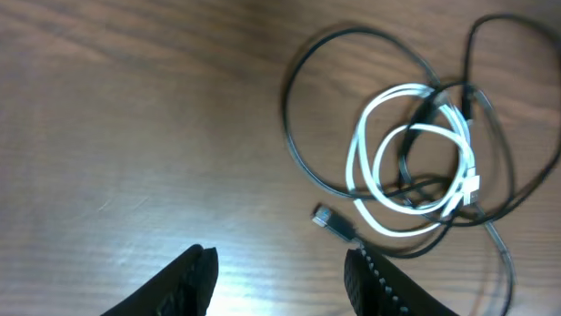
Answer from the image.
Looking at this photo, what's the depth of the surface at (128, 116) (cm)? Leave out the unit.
21.1
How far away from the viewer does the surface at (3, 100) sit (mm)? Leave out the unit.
193
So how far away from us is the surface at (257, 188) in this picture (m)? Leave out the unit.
0.234
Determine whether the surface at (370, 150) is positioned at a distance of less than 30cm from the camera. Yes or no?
yes
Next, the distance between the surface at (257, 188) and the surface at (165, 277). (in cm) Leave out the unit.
16.4
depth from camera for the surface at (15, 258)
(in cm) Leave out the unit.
19.7
